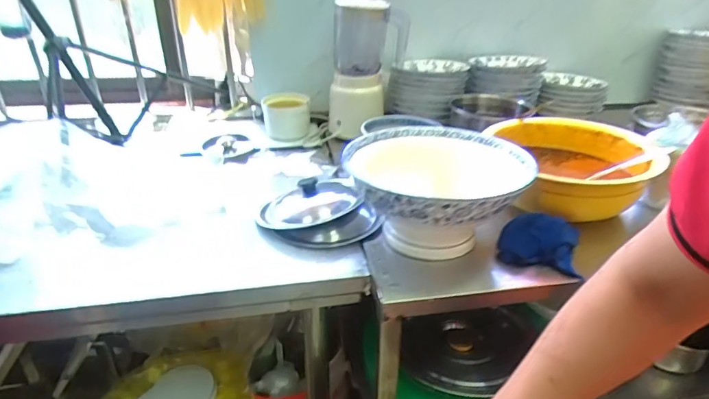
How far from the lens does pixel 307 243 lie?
0.735 m

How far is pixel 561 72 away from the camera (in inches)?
48.38

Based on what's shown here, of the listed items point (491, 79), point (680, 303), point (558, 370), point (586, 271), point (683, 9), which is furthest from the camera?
point (683, 9)

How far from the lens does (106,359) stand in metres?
1.021

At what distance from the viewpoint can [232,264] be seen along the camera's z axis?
80.3 cm

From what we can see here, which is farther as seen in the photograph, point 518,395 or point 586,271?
point 586,271

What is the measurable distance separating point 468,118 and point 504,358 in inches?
19.84

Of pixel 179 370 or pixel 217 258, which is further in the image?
pixel 179 370

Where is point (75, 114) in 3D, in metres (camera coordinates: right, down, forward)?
(-0.672, -0.205, 1.078)

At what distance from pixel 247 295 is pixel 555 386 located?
42.0 centimetres

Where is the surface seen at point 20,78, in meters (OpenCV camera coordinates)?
(-0.843, -0.306, 1.132)

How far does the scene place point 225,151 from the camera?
103.0cm

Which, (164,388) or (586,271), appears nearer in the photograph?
(586,271)

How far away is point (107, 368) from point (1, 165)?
500mm

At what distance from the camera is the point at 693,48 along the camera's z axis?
1150 millimetres

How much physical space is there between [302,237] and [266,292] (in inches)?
4.64

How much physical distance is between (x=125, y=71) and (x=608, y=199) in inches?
48.06

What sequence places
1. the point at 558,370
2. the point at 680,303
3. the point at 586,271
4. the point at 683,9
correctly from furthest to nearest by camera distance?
the point at 683,9
the point at 586,271
the point at 558,370
the point at 680,303

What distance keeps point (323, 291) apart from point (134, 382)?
608 millimetres

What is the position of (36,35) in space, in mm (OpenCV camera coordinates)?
(-726, -374, 1024)

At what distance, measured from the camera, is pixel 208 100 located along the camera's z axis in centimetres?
121.4

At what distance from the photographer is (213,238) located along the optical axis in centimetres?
82.3

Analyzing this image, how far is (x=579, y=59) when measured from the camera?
1.237 meters
